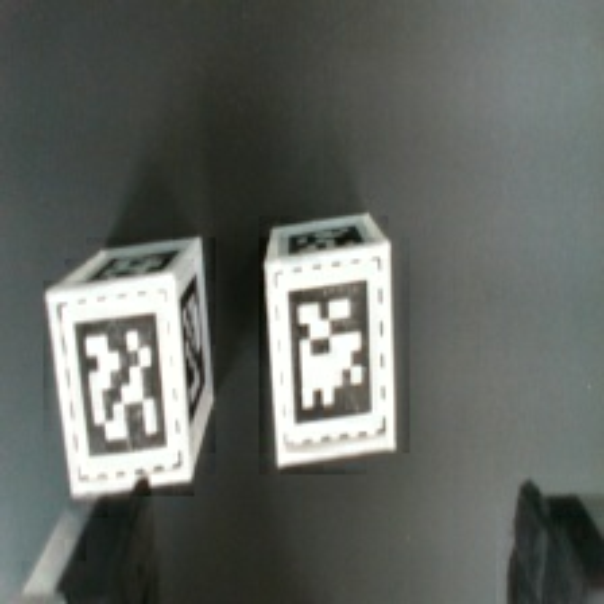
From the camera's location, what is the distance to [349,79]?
0.127 m

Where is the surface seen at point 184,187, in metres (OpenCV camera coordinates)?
(-0.037, -0.019, 0.129)

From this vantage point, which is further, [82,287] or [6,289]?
[6,289]

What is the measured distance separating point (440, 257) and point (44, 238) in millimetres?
122

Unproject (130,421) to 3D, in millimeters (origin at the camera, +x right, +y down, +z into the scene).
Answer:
(-44, 18, 107)

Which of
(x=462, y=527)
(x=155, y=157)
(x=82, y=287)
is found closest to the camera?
(x=82, y=287)

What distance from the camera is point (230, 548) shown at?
145 millimetres

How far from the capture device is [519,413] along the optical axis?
0.143m

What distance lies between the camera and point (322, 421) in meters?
0.109

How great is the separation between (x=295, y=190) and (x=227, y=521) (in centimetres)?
6.7

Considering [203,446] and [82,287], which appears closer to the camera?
[82,287]

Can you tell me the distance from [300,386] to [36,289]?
0.282ft

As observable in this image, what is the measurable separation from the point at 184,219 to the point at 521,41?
10.6 cm

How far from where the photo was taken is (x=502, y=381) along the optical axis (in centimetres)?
14.1

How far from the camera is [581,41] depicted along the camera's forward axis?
0.129 meters

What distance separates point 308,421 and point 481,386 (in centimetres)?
6.6

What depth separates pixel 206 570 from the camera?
0.146 m

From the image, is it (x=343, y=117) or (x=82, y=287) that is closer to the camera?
(x=82, y=287)

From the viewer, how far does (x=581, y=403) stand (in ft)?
0.471

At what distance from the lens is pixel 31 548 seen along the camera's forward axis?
14.2 cm

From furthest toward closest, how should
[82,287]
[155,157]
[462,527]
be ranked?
[462,527], [155,157], [82,287]

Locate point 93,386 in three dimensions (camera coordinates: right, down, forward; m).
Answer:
(-0.053, 0.012, 0.106)

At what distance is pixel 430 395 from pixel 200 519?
8.0cm
